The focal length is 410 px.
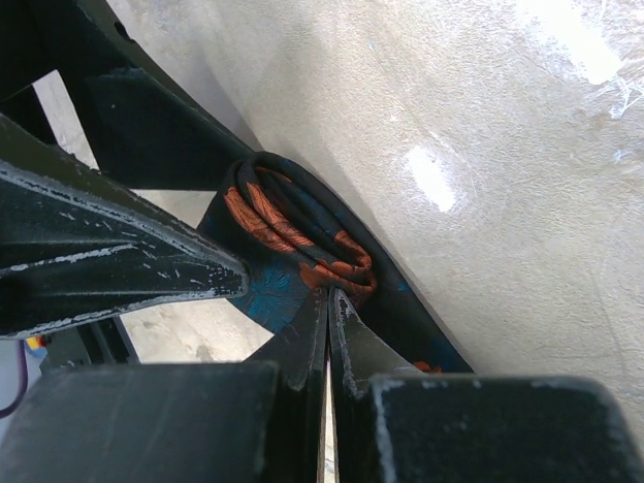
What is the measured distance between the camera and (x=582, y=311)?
0.393 ft

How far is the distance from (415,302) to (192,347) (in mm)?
153

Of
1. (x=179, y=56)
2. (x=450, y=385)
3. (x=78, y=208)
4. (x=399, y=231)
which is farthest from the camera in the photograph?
(x=179, y=56)

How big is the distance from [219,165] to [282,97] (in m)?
0.040

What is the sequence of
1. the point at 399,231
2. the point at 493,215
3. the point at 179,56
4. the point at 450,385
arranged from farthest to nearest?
the point at 179,56 → the point at 399,231 → the point at 493,215 → the point at 450,385

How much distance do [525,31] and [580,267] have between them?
7.3 cm

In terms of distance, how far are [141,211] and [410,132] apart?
0.093m

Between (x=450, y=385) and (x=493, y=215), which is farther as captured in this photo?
(x=493, y=215)

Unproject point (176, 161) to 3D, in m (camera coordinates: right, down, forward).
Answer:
(-0.062, -0.034, 0.176)

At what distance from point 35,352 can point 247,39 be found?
369 millimetres

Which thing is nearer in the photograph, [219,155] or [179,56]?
[219,155]

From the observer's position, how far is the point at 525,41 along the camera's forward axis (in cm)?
12.0

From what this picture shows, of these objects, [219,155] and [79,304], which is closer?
[79,304]

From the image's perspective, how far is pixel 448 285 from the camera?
0.473ft

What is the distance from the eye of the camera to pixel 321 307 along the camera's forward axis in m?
0.125

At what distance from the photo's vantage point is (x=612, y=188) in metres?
0.112

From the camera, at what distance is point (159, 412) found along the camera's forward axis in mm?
32

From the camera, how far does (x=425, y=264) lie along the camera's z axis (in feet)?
0.486

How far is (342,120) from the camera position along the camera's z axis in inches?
6.36

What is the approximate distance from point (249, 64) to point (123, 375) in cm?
18.0

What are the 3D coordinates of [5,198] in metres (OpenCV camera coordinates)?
(-0.081, -0.011, 0.106)

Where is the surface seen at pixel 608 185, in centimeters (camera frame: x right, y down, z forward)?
(8.1, -1.6, 11.2)

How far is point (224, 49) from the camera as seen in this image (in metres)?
0.195
